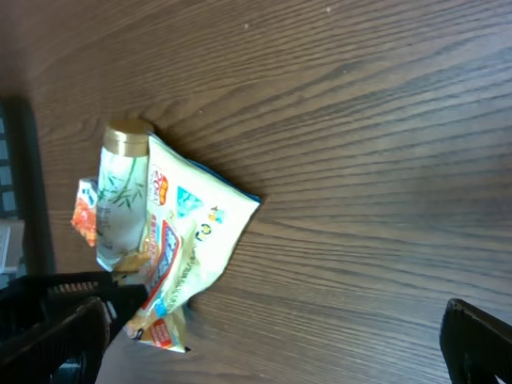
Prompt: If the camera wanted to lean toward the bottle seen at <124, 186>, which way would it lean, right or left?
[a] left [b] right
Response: a

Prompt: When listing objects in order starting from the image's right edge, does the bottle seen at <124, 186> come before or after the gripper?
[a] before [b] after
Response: b

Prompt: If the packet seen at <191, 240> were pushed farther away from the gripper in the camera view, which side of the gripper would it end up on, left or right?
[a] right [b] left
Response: b

